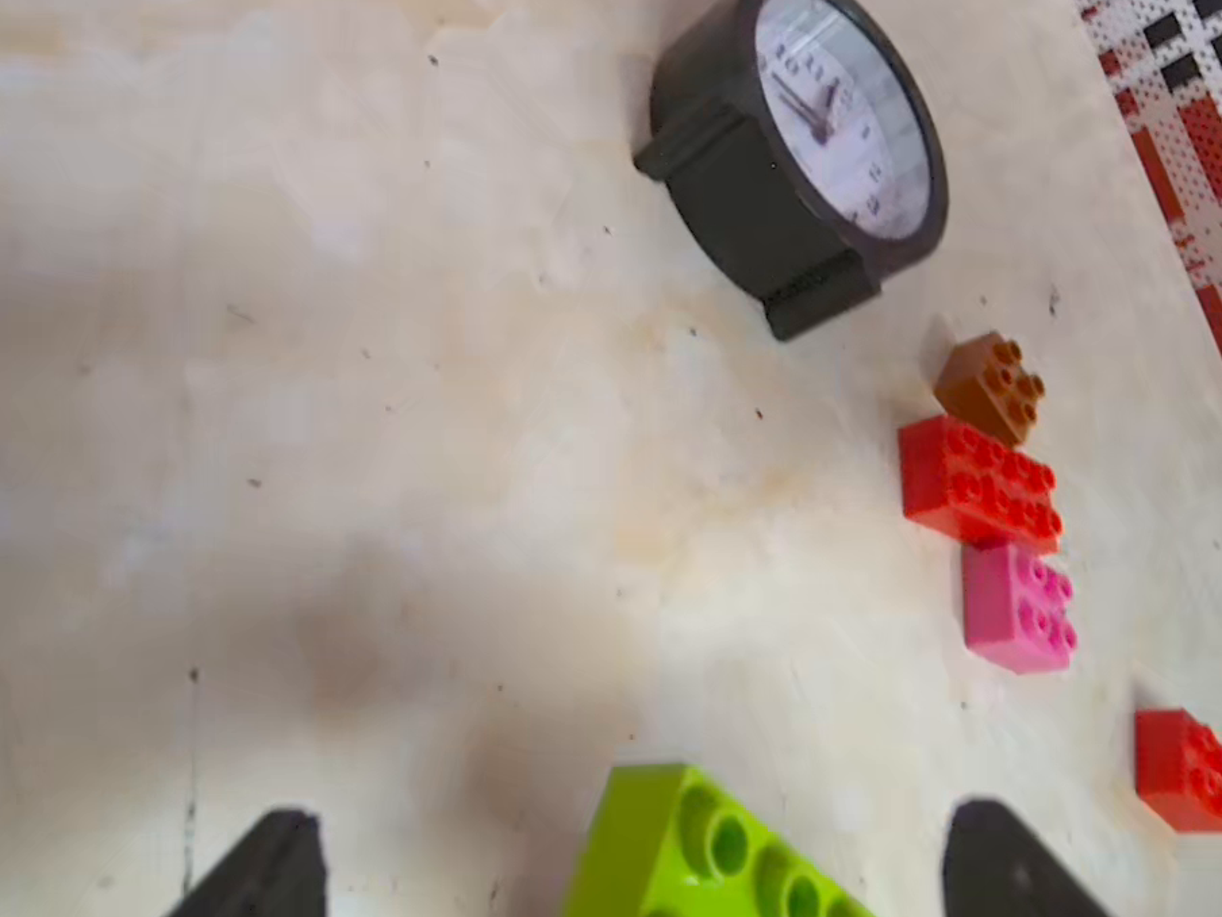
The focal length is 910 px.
What's the minimum gripper opening that fits around the red block at column 982, row 488?

34 millimeters

Kindly provide the distance between the red block at column 982, row 488 and the small black clock at column 819, row 83.

140 millimeters

From the image, estimate how long the red block at column 982, row 488 really is.

65 millimeters

Camera distance of the red block at column 982, row 488?

306 millimeters

